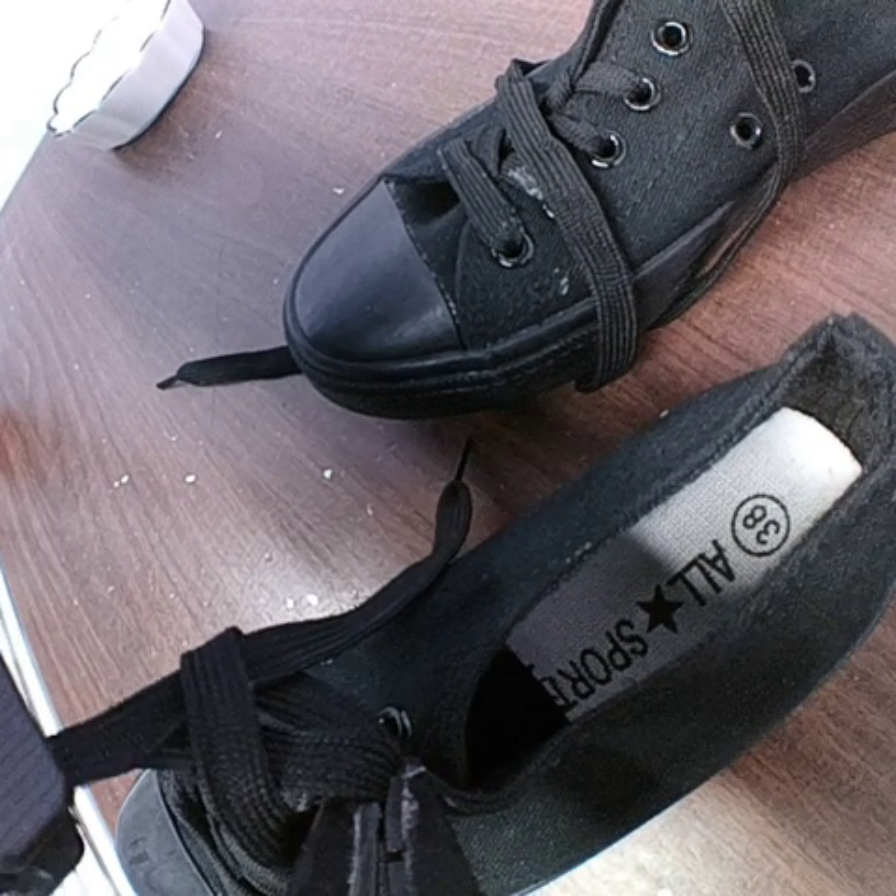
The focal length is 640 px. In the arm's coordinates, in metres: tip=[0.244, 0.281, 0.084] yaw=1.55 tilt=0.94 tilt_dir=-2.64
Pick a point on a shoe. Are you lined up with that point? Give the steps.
Shoe: at (504, 262)
Spot straight below the gripper: (381, 783)
Offset right in the picture ≈ 0.019 m
Offset up in the picture ≈ 0.105 m
Picture right, in the arm's axes = (cos(yaw), sin(yaw)) = (cos(1.55), sin(1.55)) = (0.021, 1.000)
Picture up, in the arm's axes = (-sin(yaw), cos(yaw)) = (-1.000, 0.021)
Move = offset right * picture right + offset up * picture up = 0.019 * (0.021, 1.000) + 0.105 * (-1.000, 0.021) = (-0.105, 0.021) m
Goal = tip + move = (0.244, 0.281) + (-0.105, 0.021) = (0.139, 0.302) m
Length of the move = sqrt((-0.105)^2 + 0.021^2) = 0.107 m
Lined up (within 0.02 m)? 0.107 >= 0.02, so no
